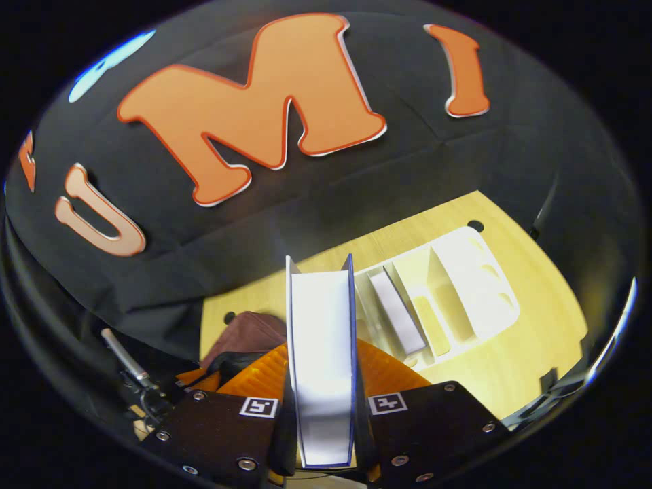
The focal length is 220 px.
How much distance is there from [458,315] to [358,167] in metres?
0.381

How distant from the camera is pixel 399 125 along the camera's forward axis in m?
0.321

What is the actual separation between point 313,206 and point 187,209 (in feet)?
0.843

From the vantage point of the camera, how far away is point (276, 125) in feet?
0.883

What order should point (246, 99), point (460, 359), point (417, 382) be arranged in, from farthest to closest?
point (460, 359), point (246, 99), point (417, 382)

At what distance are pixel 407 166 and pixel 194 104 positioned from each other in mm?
414

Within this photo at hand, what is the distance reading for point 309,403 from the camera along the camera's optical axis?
9.2 centimetres

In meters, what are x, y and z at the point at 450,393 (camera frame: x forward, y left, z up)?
(0.059, -0.054, -0.070)

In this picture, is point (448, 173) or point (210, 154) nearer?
point (210, 154)

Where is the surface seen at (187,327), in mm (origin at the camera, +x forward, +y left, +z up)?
(654, 531, -362)

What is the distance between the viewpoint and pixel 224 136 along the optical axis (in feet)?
0.843

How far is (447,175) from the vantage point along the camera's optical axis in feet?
1.556

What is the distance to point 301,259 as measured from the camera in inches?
27.14

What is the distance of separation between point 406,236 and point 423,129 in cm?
38.0

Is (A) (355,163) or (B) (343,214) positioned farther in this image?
(B) (343,214)

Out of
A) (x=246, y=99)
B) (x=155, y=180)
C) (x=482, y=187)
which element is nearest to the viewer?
(x=246, y=99)

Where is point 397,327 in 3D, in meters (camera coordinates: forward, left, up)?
(0.266, -0.099, -0.126)

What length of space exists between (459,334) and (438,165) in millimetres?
434

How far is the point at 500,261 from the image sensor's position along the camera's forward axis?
0.451 metres

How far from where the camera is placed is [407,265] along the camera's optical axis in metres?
0.408

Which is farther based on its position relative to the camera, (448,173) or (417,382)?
(448,173)

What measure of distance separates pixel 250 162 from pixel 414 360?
0.549m

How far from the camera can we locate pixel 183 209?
34.4 cm
